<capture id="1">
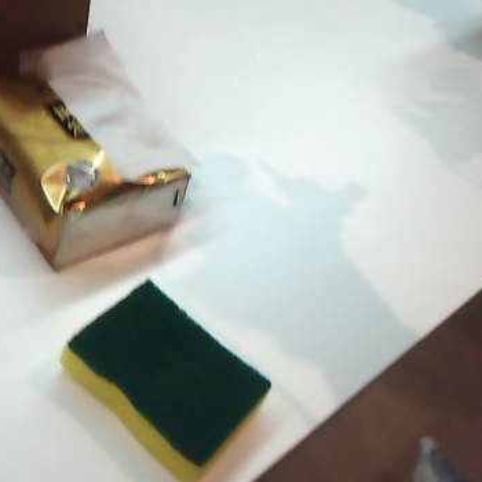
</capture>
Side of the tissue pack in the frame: left.
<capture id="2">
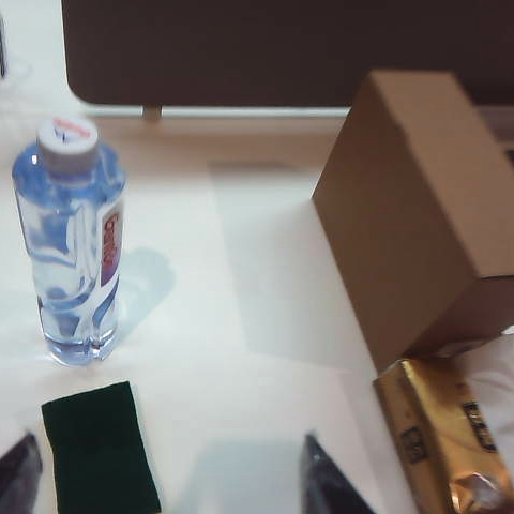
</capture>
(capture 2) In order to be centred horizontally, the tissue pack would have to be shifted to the left.
